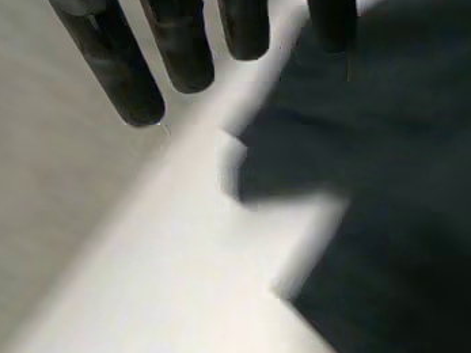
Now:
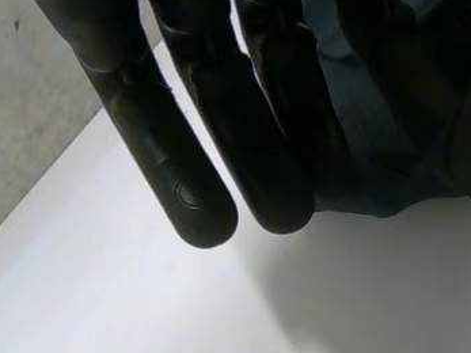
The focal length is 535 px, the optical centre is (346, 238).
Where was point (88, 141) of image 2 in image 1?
[95, 251]
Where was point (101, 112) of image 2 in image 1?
[100, 227]
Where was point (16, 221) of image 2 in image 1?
[46, 313]
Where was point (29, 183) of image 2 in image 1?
[49, 284]
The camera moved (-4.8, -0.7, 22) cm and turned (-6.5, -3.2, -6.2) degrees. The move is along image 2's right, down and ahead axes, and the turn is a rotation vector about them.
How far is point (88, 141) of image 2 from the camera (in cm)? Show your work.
Match in image 1: (95, 251)
Lens distortion: small
Without the rotation = (95, 251) rotated by (6.5, 3.2, 6.2) degrees = (132, 166)
Shift in x = 132 - 88 = 44 px
Pixels from centre = 132 - 346 = -214 px
Depth = (focal length · move right - pixels from centre · move ahead) / shift = (535 · (-4.8) - (-214) · 22) / 44 = (-2568 - (-4708)) / 44 = 2140 / 44 = 48.6 cm
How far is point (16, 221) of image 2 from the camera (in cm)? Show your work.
Match in image 1: (46, 313)
Lens distortion: small
Without the rotation = (46, 313) rotated by (6.5, 3.2, 6.2) degrees = (83, 221)
Shift in x = 83 - 16 = 67 px
Pixels from centre = 83 - 346 = -263 px
Depth = (focal length · move right - pixels from centre · move ahead) / shift = (535 · (-4.8) - (-263) · 22) / 67 = (-2568 - (-5786)) / 67 = 3218 / 67 = 48.0 cm
